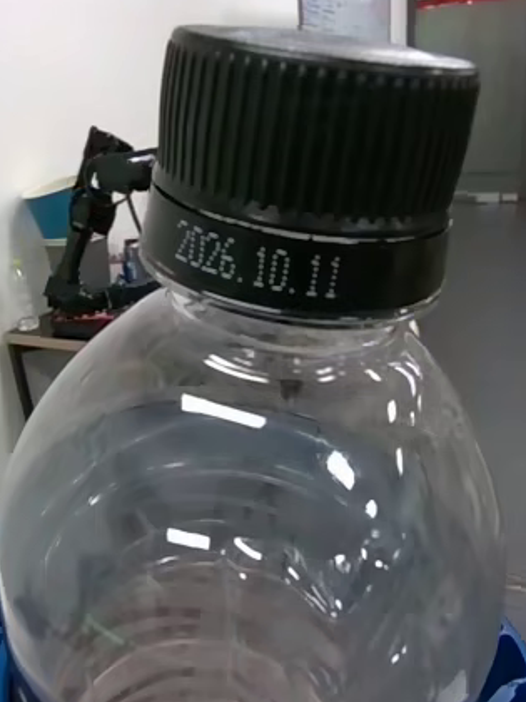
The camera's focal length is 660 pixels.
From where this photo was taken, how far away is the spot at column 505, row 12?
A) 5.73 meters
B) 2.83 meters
A
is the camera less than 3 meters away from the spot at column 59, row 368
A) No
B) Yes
B
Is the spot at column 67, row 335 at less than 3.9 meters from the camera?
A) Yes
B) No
A
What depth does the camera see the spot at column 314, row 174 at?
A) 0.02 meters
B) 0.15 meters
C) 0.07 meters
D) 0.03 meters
C
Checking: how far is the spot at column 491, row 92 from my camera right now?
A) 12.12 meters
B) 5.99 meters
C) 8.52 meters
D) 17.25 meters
B
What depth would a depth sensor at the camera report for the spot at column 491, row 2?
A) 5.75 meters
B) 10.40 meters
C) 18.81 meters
A
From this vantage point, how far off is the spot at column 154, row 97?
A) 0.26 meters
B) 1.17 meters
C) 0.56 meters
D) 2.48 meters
D
